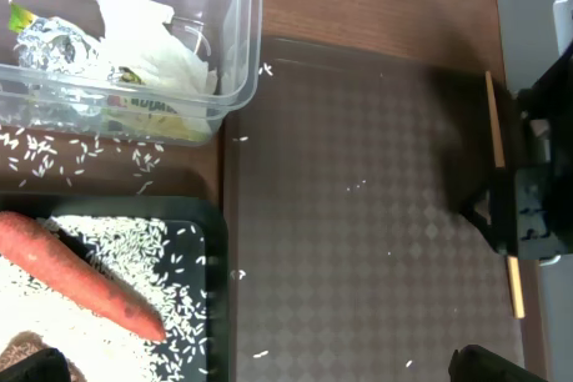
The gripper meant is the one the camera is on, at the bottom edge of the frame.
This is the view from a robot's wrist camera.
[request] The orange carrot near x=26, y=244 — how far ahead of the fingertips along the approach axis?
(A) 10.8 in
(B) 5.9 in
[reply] (B)
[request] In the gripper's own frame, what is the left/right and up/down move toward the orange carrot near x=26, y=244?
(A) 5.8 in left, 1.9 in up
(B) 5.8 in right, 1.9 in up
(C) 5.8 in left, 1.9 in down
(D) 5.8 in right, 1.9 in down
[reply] (C)
